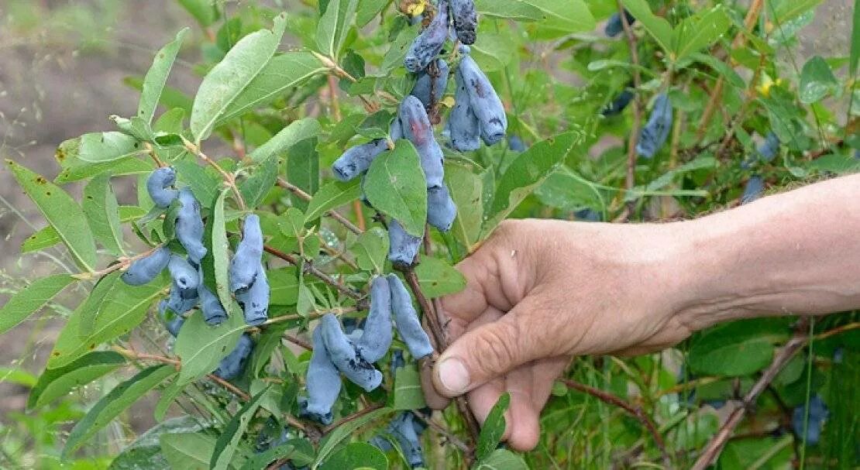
Can I get the width of the blue elongated berry at [321, 382]? Answer in inches.

About 0.7 inches

How long would the green leaf at [233, 77] be if I held it up to a ruler? Answer in inches.

About 2.6 inches

How far into the scene is the blue elongated berry at [321, 382], counting from the camera? Answer in inches.

About 32.0 inches

Measure the blue elongated berry at [321, 382] for me, longest side. Answer in inches.

About 1.8 inches

What's the camera's distance to the green leaf at [233, 77]? Answer in inches.

About 29.7 inches

